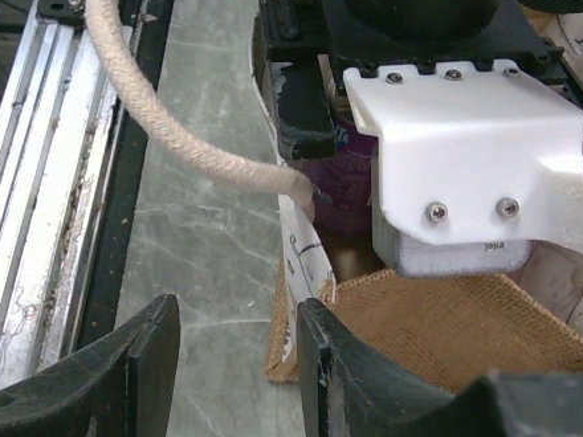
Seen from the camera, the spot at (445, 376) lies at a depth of 286 millimetres.
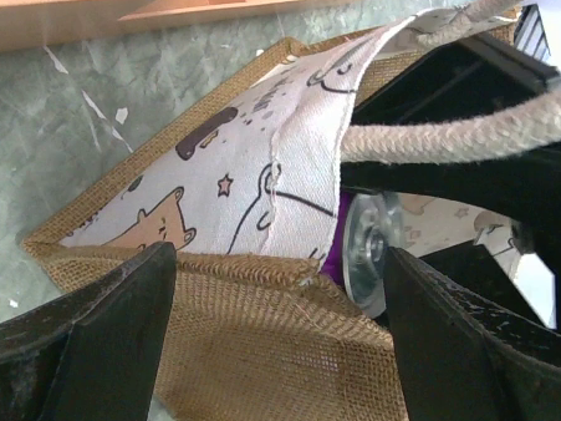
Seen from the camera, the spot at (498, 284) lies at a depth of 188 millimetres.
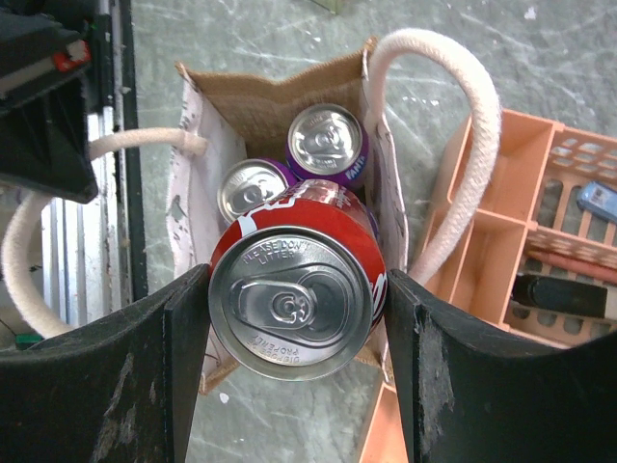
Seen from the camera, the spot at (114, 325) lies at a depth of 84 millimetres.
